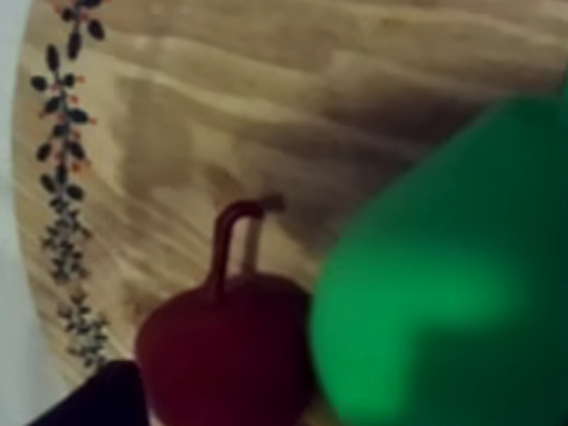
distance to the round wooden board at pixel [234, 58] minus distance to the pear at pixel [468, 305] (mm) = 81
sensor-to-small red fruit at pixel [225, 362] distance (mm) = 172
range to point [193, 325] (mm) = 176
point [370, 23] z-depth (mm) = 183
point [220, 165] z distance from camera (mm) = 209
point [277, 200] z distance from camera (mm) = 203
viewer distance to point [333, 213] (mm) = 196
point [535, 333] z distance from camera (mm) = 120
